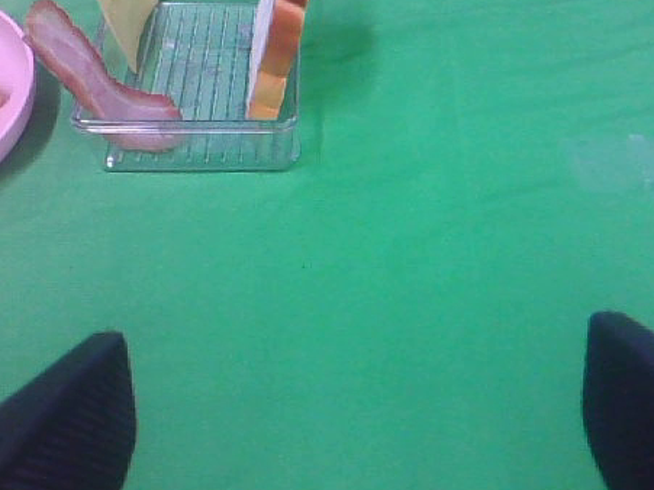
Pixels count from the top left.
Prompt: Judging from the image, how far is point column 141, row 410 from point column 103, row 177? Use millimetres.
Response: approximately 158 millimetres

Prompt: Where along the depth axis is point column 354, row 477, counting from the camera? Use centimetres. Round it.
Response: approximately 36 centimetres

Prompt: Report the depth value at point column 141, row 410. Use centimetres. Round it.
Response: approximately 37 centimetres

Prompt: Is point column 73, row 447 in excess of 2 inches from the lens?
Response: yes

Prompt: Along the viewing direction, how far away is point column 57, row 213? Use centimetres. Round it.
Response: approximately 44 centimetres

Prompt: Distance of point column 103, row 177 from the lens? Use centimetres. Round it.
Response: approximately 46 centimetres

